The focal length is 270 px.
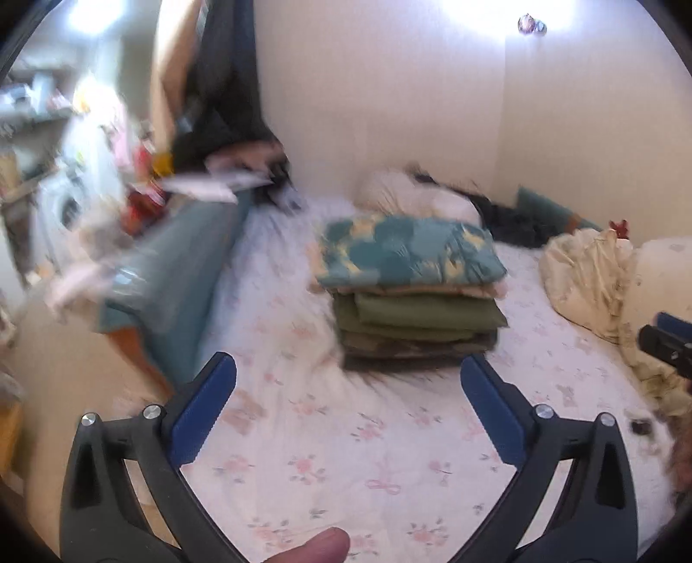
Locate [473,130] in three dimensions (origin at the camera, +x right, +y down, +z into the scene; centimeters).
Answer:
(77.2, -90.1, 130.4)

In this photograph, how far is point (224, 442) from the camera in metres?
0.29

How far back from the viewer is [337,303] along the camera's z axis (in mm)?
420

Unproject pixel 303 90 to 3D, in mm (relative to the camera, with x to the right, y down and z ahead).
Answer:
(-215, -925, 1065)

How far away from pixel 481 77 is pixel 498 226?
974 mm

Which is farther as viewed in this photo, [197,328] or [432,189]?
[432,189]

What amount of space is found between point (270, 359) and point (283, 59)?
132.4 centimetres

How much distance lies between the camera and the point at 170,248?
31.5 centimetres

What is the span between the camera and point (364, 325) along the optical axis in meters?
0.39

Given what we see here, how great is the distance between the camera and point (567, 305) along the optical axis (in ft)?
1.91

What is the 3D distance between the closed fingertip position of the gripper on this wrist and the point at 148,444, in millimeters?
100

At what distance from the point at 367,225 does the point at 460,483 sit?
1.402 feet

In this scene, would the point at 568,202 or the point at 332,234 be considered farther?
the point at 568,202

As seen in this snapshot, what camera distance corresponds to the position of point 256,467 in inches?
10.71

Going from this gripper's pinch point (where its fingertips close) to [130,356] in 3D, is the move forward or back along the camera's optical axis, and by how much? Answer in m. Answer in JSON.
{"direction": "forward", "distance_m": 0.085}

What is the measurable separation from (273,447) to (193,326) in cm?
19.8

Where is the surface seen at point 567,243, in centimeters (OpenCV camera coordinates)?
(79.6, -12.7, 71.1)

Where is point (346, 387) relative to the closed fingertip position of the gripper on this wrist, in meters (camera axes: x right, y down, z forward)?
(-0.001, 0.142, 0.277)

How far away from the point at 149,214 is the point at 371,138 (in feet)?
3.74

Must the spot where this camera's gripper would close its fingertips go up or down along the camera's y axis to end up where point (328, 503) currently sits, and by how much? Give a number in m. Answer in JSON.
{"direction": "down", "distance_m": 0.247}

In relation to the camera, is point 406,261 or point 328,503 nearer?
point 328,503

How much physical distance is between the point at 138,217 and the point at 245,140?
0.50 m

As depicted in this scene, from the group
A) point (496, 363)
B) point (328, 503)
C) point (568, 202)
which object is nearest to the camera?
point (328, 503)

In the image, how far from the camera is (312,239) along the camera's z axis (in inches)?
34.46

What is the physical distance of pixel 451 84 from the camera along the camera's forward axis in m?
1.14

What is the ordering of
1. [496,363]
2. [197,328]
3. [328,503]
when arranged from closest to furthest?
[328,503]
[197,328]
[496,363]

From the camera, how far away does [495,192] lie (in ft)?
4.86
